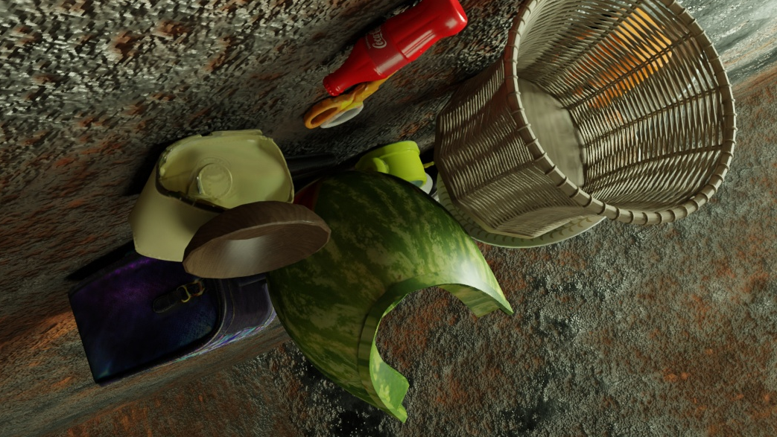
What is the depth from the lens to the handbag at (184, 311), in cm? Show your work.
Edges: (79, 334), (264, 277)
Actual span across the line of sight ≈ 23.0 cm
Span in the image = sqrt((264 - 79)^2 + (334 - 277)^2) = 194 px
Focal length ≈ 680 px
Distance = focal length * actual span / span in the image = 680 * 23.0 / 194 = 80.6 cm
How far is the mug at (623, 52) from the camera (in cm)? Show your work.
Edges: (574, 97), (659, 24)
Actual span across the line of sight ≈ 12.7 cm
Span in the image = sqrt((659 - 574)^2 + (97 - 24)^2) = 112 px
Distance = focal length * actual span / span in the image = 680 * 12.7 / 112 = 77.1 cm
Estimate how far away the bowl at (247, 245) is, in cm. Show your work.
Edges: (182, 263), (328, 226)
Actual span across the line of sight ≈ 12.0 cm
Span in the image = sqrt((328 - 182)^2 + (263 - 226)^2) = 151 px
Distance = focal length * actual span / span in the image = 680 * 12.0 / 151 = 54.0 cm
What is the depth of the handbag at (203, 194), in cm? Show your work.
Edges: (131, 228), (279, 148)
Actual span across the line of sight ≈ 14.6 cm
Span in the image = sqrt((279 - 131)^2 + (228 - 148)^2) = 168 px
Distance = focal length * actual span / span in the image = 680 * 14.6 / 168 = 59.1 cm
